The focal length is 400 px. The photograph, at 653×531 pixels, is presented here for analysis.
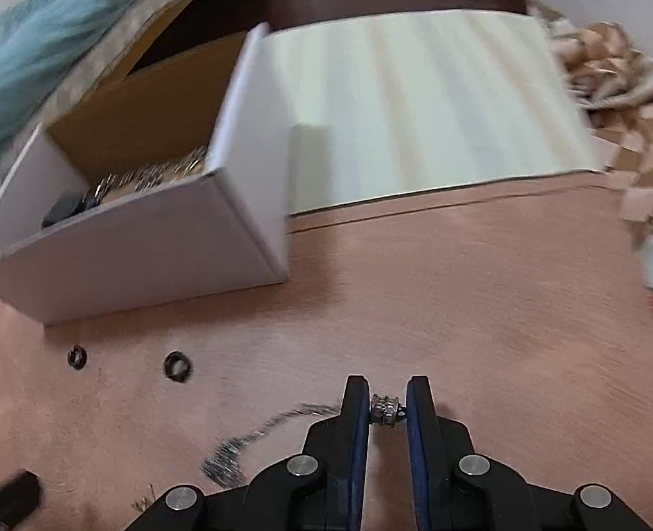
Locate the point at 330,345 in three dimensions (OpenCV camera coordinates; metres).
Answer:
(0.001, 0.031, 0.154)

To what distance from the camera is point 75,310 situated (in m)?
0.188

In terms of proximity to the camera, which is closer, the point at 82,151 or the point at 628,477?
the point at 628,477

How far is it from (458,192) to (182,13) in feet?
8.291

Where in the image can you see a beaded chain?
(386, 411)

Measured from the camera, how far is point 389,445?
12.8 cm

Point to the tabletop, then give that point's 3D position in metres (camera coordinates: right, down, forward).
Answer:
(518, 300), at (0.076, 0.014, 0.143)

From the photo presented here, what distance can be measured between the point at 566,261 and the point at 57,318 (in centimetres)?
27.1

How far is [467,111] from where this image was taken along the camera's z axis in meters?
0.210

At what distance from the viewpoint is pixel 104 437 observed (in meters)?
0.157

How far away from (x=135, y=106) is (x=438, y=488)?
25.0cm

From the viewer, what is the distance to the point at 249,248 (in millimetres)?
152

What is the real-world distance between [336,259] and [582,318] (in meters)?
0.108

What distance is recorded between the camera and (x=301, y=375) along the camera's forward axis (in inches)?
5.91

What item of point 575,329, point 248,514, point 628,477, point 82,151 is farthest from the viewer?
point 82,151

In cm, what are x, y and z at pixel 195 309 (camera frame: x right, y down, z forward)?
(-6.2, 2.0, 18.0)

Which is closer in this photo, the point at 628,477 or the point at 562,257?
the point at 628,477

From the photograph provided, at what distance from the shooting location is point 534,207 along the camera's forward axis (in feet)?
0.540

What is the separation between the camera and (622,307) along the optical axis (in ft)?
0.422
